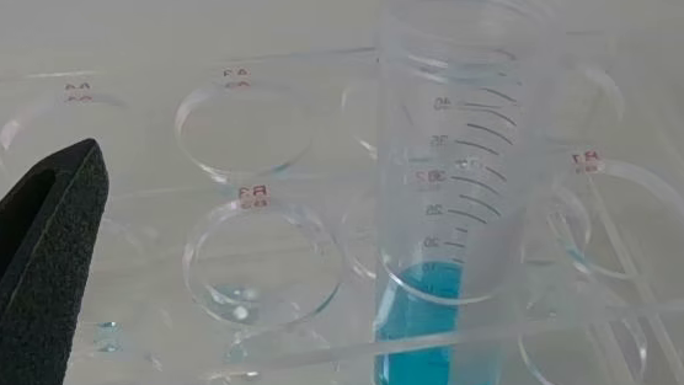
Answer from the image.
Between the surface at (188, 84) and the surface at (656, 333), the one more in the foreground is the surface at (656, 333).
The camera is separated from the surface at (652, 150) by 29 cm.
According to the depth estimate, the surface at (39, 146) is 27 cm from the camera.
